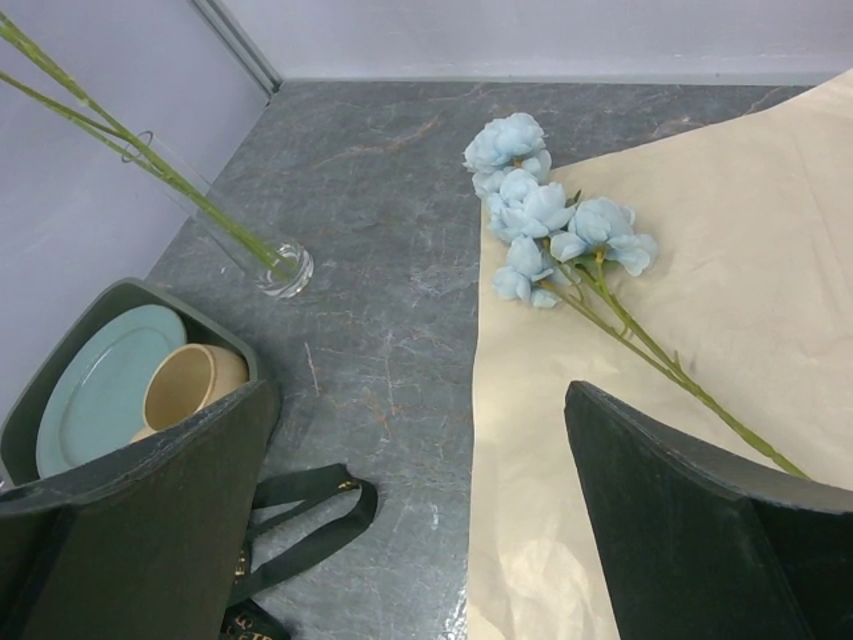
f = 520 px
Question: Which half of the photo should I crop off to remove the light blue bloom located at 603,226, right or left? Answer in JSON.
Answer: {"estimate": "right"}

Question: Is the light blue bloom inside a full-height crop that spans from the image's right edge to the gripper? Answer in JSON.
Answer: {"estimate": "yes"}

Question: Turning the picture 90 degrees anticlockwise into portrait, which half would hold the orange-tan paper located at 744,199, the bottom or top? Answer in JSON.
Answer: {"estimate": "top"}

